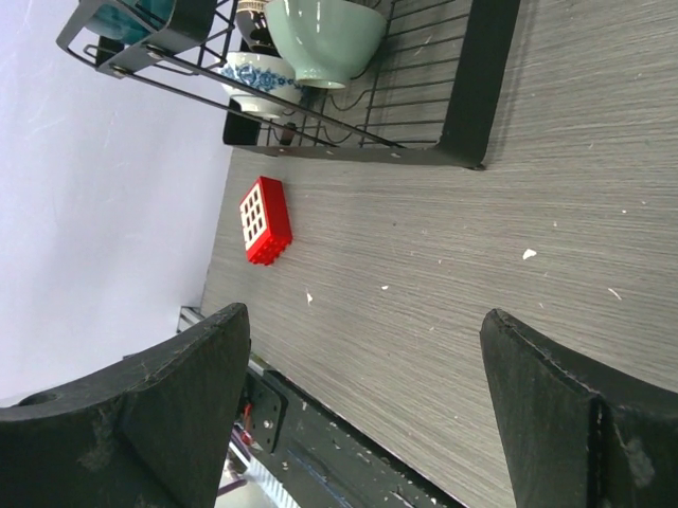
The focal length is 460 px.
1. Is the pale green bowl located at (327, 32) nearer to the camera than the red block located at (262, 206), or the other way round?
Looks like the pale green bowl.
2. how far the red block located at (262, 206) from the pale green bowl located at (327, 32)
Estimated: 241 mm.
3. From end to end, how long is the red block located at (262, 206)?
Somewhere around 108 mm.
